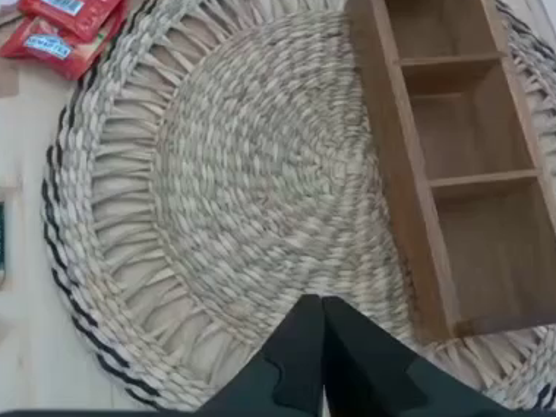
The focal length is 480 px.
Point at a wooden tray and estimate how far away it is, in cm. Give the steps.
Position in the image: (476, 218)
Edges: (380, 162), (531, 127)
Span in the image = √((531 - 380)² + (162 - 127)²) = 155 px
Actual span ≈ 8.8 cm
Depth = focal length · actual span / span in the image = 480 · 8.8 / 155 = 27.3 cm
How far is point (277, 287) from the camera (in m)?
0.287
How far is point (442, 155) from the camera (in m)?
0.312
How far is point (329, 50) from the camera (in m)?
0.339
